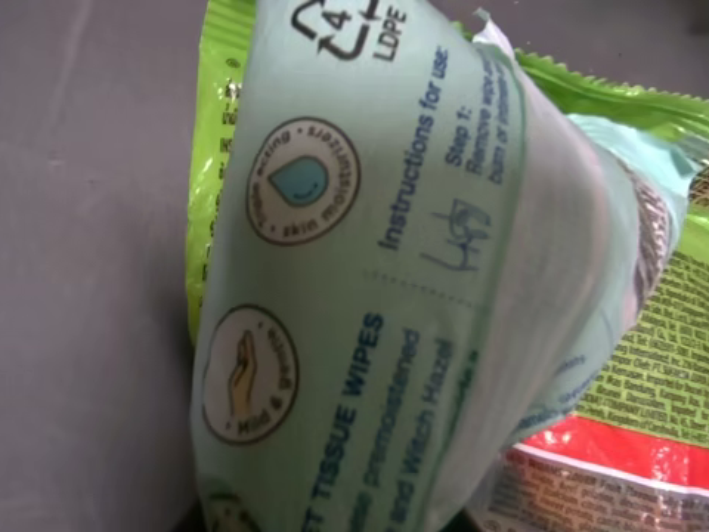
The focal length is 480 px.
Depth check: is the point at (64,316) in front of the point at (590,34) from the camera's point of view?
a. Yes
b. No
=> a.
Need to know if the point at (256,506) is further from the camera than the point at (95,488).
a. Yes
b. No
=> b.
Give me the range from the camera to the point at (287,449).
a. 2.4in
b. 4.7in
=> a.
